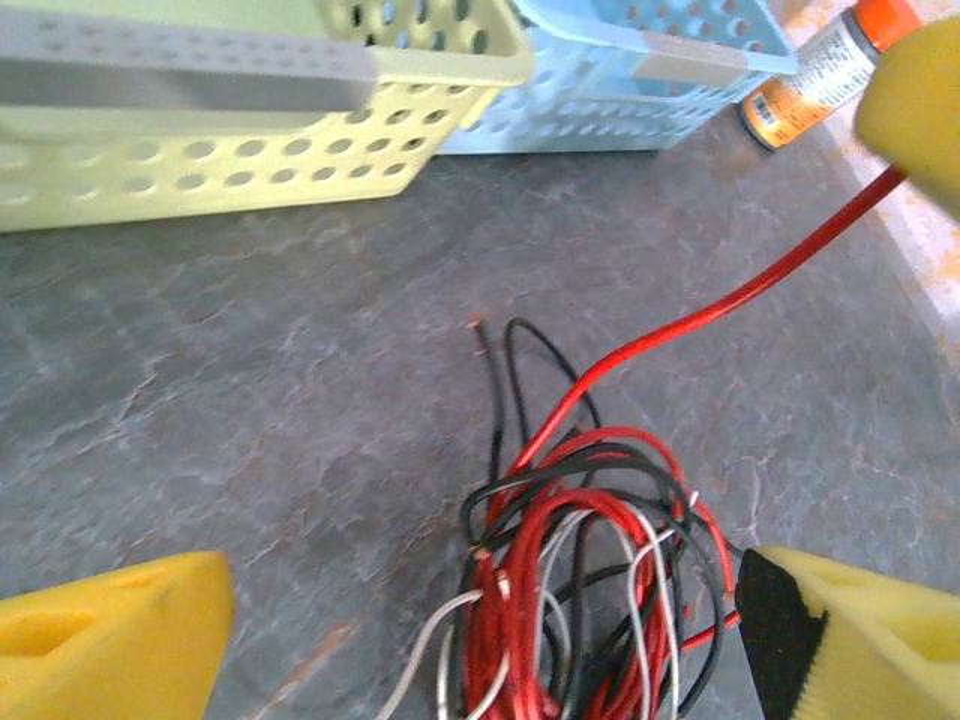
**Question:** Gripper-to-blue basket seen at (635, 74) alignment offset, please. A rough figure will do.
**Answer:** right 2 inches / up 3 inches

**Question:** Advance the TCP 4 inches along its approach direction: would it remain short of the blue basket? True or false?
**Answer:** true

